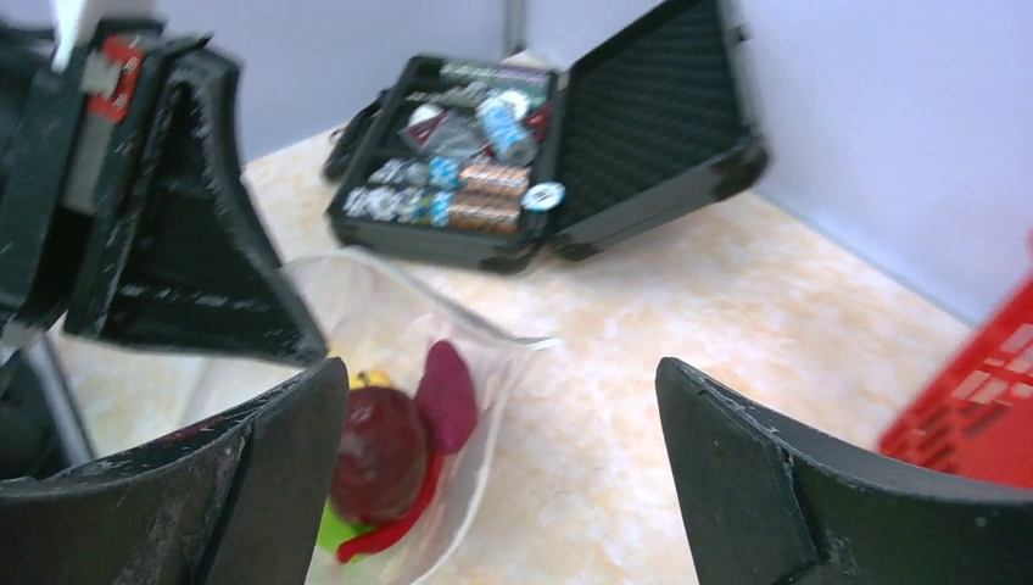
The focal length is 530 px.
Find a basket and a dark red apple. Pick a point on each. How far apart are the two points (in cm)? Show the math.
Basket: at (959, 433), depth ≈ 32.4 cm
Dark red apple: at (385, 445), depth ≈ 31.3 cm
Offset in the image plane ≈ 35.4 cm
Depth offset = 32.4 − 31.3 = 1.1 cm
Distance = √(offset in the image plane² + depth offset²) = √(35.4² + 1.1²) = 35.4 cm
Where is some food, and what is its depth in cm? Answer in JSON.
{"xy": [446, 399], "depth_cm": 37.5}
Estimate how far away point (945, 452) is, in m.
0.33
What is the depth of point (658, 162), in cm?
48.1
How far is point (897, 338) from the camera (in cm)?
52.1
